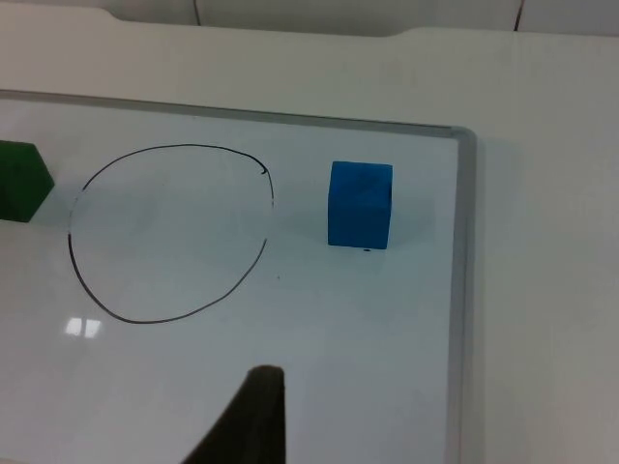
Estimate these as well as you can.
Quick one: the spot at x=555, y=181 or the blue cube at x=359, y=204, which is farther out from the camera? That would be the spot at x=555, y=181.
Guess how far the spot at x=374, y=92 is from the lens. Maybe 24.7 inches.
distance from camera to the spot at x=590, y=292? It's roughly 17.6 inches from the lens.
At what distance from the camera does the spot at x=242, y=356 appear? The spot at x=242, y=356 sits about 16.5 inches away.
